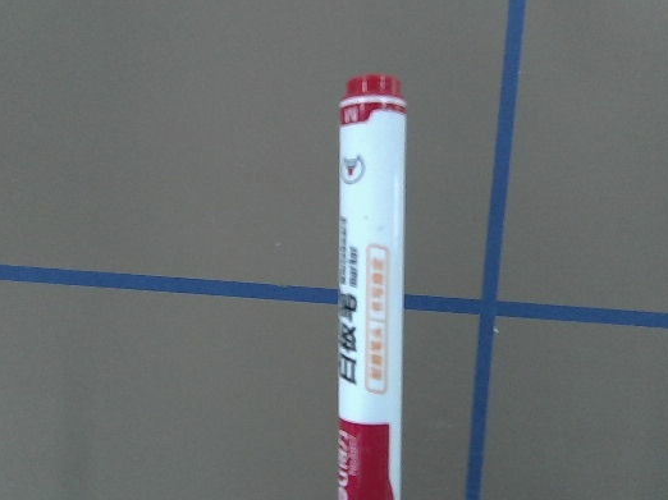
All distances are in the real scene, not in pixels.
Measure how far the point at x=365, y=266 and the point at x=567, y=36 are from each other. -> Approx. 31.1 centimetres
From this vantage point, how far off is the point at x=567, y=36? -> Approx. 37.0 centimetres
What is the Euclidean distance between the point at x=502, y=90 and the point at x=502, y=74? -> Approx. 0.9 centimetres
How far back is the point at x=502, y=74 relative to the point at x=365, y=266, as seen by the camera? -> Approx. 24.7 centimetres
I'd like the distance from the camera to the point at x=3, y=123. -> Approx. 37.6 centimetres
